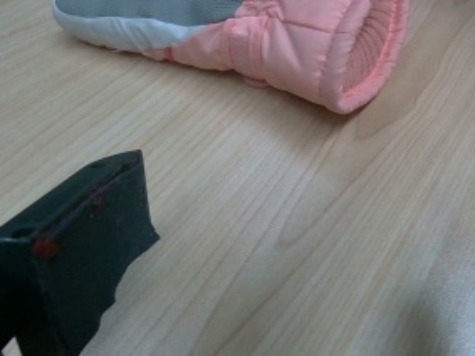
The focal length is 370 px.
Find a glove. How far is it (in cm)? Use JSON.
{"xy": [284, 17], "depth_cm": 15.1}
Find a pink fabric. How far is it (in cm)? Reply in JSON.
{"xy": [311, 39], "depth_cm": 14.3}
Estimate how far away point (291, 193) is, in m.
0.143
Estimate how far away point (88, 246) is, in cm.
6.6
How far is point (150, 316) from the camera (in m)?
0.116
